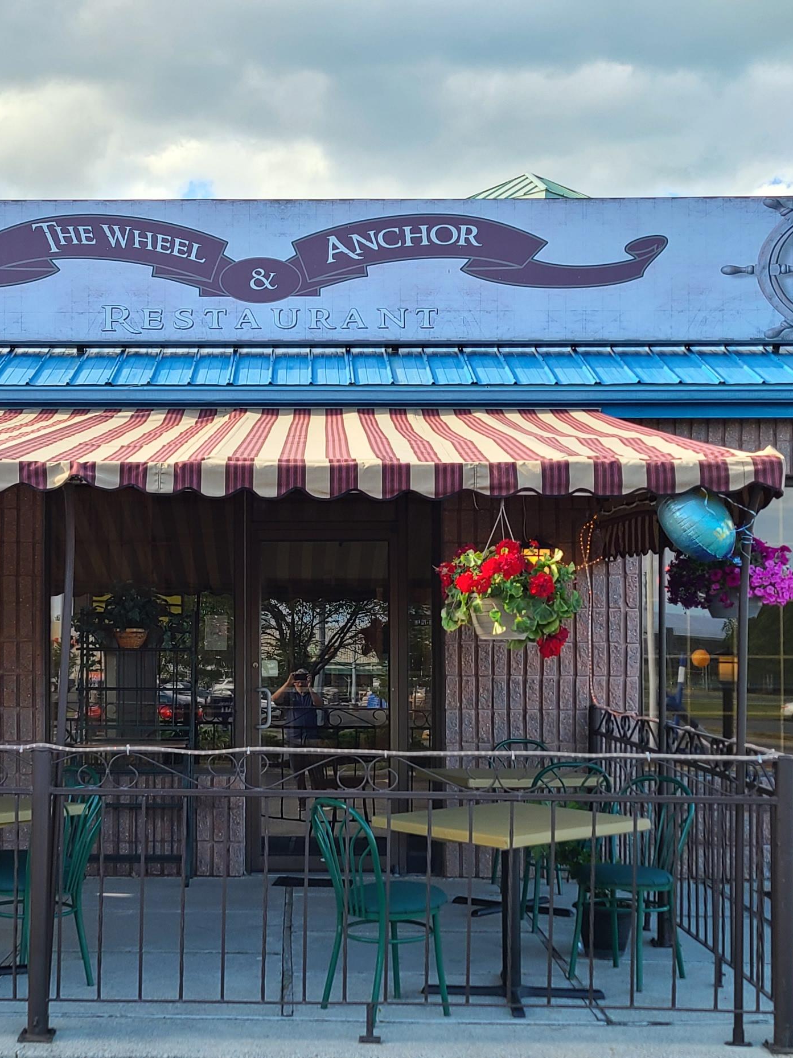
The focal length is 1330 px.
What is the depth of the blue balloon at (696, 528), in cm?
551.6
